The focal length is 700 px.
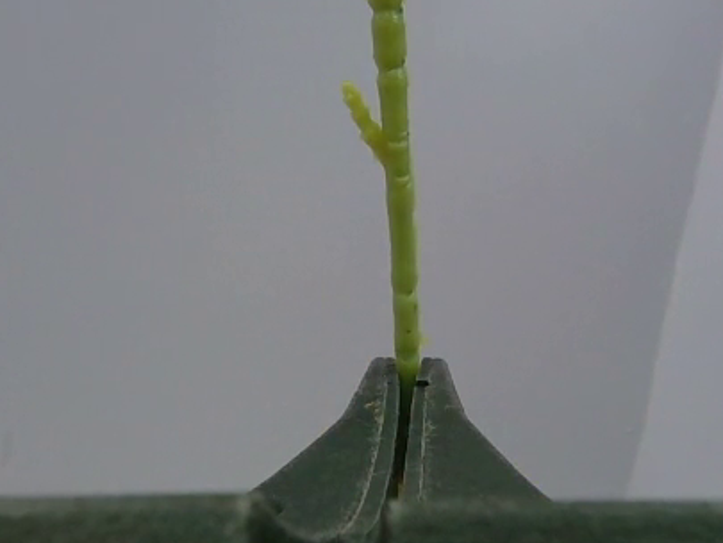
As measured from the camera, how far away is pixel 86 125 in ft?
1.573

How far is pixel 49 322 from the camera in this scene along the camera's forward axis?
502 millimetres

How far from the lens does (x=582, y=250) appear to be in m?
0.596

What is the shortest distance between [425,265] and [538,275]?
0.104 m

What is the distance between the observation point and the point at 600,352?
62.5 cm

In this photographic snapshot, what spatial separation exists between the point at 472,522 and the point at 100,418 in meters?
0.538

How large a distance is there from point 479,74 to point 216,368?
30.1cm

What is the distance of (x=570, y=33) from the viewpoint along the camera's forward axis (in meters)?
0.548

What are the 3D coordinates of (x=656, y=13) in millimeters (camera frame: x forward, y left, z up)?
(563, -246, 216)

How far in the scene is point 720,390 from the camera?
56.4 cm

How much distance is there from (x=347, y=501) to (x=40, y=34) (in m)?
0.464

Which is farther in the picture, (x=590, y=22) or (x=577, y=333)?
(x=577, y=333)

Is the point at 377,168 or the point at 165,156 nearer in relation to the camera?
the point at 165,156

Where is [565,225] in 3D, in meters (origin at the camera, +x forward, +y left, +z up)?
(0.586, -0.174, 0.039)

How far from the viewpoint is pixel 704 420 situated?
57.7cm

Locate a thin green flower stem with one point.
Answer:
[388,122]

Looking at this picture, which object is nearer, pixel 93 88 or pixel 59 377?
pixel 93 88

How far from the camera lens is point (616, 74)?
22.27 inches
